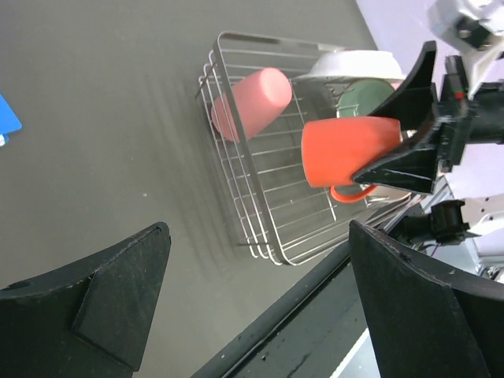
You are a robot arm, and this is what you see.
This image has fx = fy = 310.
the depth at the surface at column 279, row 14?
1) 10.3 in
2) 16.2 in
3) 25.4 in
=> 3) 25.4 in
the depth at the surface at column 271, row 118?
1) 24.2 in
2) 36.6 in
3) 16.1 in
=> 3) 16.1 in
the depth at the mint-green bowl at column 366, row 96?
1) 34.3 in
2) 72.6 in
3) 23.5 in
4) 49.9 in
=> 3) 23.5 in
the depth at the surface at column 473, row 193?
1) 16.7 in
2) 34.6 in
3) 148.1 in
4) 71.5 in
=> 2) 34.6 in
the depth at the surface at column 325, row 320?
1) 12.8 in
2) 20.1 in
=> 2) 20.1 in
the depth at the surface at column 477, row 146?
1) 16.1 in
2) 32.5 in
=> 2) 32.5 in
How much distance separates the camera from the surface at column 385, row 180?
1) 12.7 in
2) 1.6 in
3) 3.1 in
4) 6.3 in
=> 1) 12.7 in
From the mint-green bowl at column 366, row 96, how far is the surface at column 477, row 146?
1) 37.3 in
2) 12.3 in
3) 17.8 in
4) 25.8 in
=> 3) 17.8 in
